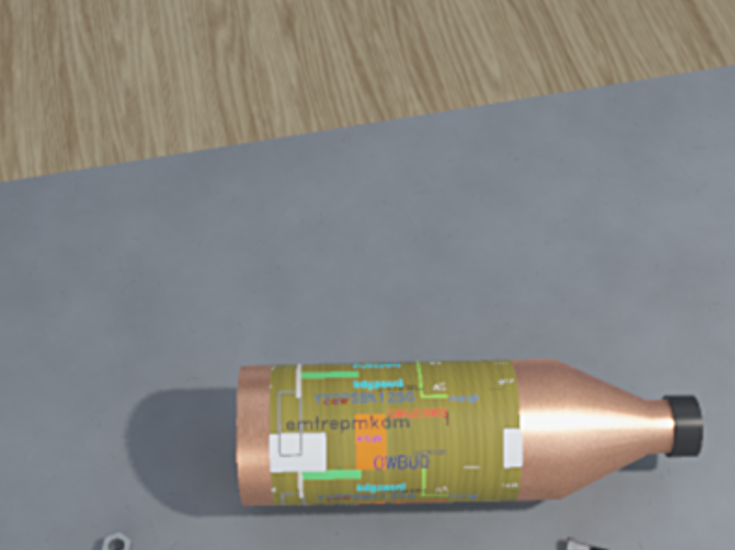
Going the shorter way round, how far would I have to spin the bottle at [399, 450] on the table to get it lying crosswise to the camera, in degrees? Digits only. 2
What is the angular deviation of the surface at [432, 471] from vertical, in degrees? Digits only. 27
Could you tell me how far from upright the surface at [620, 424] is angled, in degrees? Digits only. 53
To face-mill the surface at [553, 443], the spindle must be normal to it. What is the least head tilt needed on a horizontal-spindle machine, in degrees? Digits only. 49
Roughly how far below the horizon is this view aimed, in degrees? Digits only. 52
